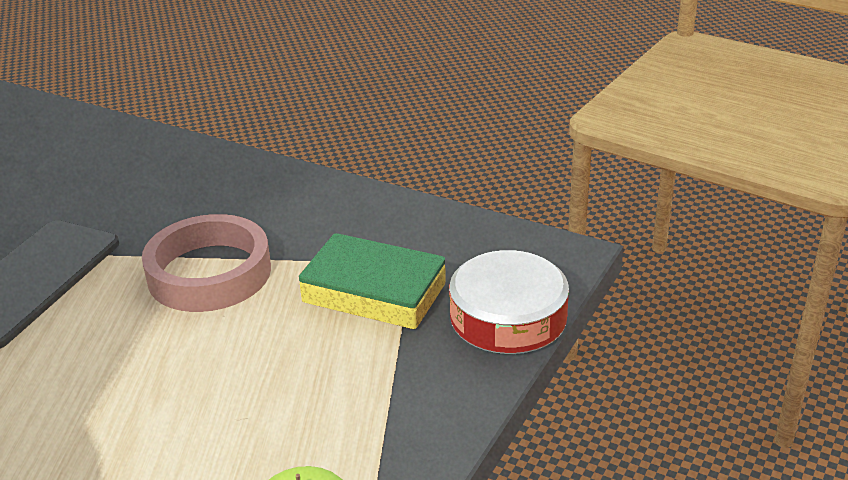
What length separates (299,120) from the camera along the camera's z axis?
2.561 meters

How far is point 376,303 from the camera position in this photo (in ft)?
2.465

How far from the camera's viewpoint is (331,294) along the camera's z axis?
0.764 m

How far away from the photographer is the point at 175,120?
2581 millimetres

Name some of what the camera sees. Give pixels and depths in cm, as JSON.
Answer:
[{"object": "can", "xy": [508, 302], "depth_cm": 72.2}, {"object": "sponge", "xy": [373, 280], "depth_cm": 76.1}]

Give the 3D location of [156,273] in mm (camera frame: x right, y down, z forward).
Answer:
(-200, 25, 779)

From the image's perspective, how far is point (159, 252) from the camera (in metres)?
0.812

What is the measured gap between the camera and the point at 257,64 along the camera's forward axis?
283.1cm

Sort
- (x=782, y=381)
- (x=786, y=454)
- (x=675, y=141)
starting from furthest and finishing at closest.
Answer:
(x=782, y=381) > (x=786, y=454) > (x=675, y=141)

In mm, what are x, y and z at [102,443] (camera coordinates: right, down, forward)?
(-207, 131, 670)

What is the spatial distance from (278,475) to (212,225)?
314mm

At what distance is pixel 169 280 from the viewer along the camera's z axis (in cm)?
77.1

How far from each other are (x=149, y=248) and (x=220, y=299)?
78 mm

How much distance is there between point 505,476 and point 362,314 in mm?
906

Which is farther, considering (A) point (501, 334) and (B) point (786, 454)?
(B) point (786, 454)

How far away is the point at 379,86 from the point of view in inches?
106.28

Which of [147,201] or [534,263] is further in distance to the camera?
[147,201]

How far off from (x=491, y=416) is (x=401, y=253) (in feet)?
0.530
